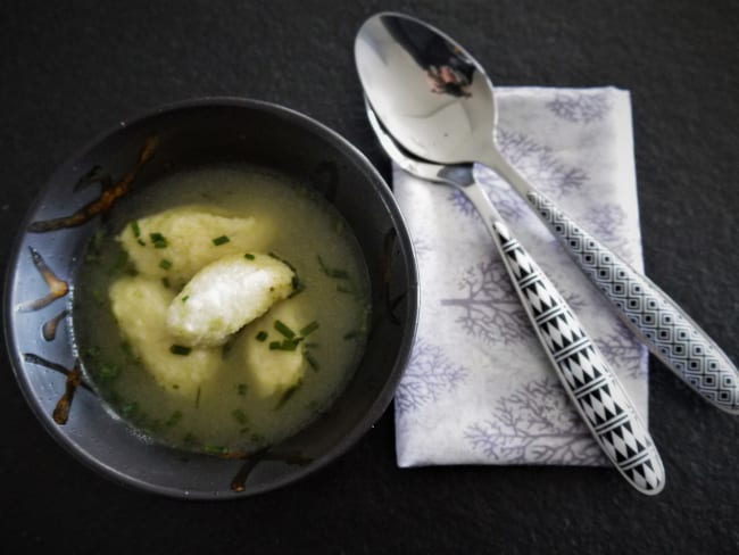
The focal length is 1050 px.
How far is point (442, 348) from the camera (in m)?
0.43
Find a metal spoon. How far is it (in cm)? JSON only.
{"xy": [555, 333], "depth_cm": 41.4}
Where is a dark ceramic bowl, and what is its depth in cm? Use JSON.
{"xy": [138, 171], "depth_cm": 41.3}
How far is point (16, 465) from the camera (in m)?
0.43
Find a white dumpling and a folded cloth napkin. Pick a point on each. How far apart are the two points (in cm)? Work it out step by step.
White dumpling: pixel (190, 240), depth ≈ 41.5 cm
Folded cloth napkin: pixel (482, 309), depth ≈ 43.1 cm
Offset across the image ≈ 12.0 cm
Depth offset = 43.1 - 41.5 = 1.6 cm
Distance = √(offset across the image² + depth offset²) = √(12.0² + 1.6²) = 12.1 cm
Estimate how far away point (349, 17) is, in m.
0.47
